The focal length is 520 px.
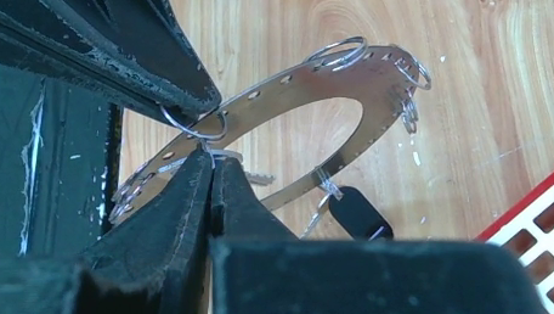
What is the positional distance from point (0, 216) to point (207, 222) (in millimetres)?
359

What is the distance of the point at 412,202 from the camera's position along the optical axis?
333 millimetres

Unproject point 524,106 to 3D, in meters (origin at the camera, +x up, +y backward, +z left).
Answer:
(0.032, -0.331, -0.152)

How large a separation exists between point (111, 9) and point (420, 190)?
9.68 inches

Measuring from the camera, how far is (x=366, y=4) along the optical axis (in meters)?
0.374

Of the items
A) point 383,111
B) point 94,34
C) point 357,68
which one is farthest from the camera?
point 383,111

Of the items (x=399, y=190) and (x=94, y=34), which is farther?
(x=399, y=190)

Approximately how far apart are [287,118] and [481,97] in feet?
0.413

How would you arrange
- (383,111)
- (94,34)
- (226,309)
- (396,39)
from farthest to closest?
1. (396,39)
2. (383,111)
3. (94,34)
4. (226,309)

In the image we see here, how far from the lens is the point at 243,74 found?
0.382 metres

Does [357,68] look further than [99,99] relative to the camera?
No

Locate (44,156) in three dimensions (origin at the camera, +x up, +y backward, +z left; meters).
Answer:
(0.000, -0.402, 0.185)

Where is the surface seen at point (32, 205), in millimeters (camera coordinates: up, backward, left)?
(-37, -393, 189)

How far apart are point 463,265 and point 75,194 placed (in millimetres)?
391

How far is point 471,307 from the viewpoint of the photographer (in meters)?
0.033

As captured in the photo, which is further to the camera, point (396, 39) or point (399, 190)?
point (396, 39)

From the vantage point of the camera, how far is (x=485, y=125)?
0.334 metres

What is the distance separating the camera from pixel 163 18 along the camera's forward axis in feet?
0.499

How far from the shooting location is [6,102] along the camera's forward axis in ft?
1.393

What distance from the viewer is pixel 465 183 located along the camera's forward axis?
0.328 m

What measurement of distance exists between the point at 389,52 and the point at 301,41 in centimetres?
21.1

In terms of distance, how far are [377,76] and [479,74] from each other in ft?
0.631

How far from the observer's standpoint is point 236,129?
0.546 feet
